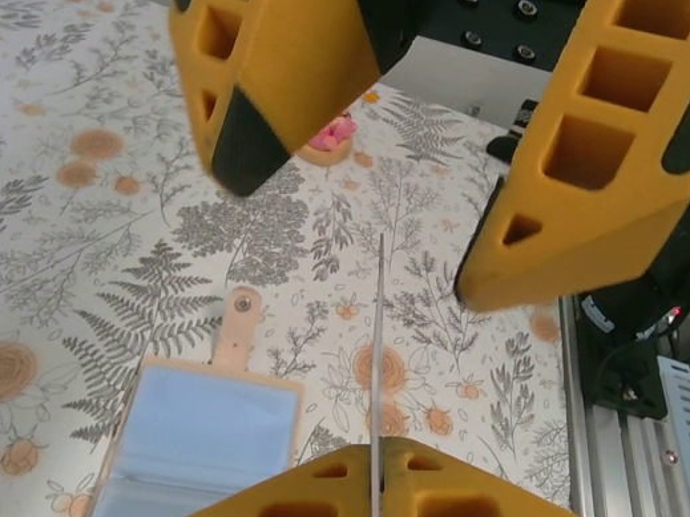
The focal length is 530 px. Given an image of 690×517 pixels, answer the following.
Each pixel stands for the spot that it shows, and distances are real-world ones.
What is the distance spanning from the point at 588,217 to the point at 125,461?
289mm

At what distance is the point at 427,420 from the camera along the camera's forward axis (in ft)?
1.17

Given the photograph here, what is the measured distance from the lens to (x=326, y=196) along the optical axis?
483 mm

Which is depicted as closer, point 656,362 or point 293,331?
point 293,331

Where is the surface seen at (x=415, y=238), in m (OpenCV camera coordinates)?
(0.064, -0.018, 0.473)

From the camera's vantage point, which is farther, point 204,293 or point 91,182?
point 91,182

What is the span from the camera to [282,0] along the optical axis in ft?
0.35

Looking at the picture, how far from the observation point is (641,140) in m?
0.07

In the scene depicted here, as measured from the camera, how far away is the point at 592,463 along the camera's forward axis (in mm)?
365

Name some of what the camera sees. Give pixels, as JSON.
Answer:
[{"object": "thin credit card", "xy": [379, 355]}]

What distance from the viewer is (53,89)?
0.49 m

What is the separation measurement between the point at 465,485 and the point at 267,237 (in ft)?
1.22

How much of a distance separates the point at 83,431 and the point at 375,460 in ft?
0.94

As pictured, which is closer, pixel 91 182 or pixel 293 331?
pixel 293 331

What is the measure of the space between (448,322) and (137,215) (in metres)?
0.26

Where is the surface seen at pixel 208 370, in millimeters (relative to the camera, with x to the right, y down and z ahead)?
(-87, 71, 335)

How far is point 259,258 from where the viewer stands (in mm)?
416

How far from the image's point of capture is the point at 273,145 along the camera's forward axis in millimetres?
121
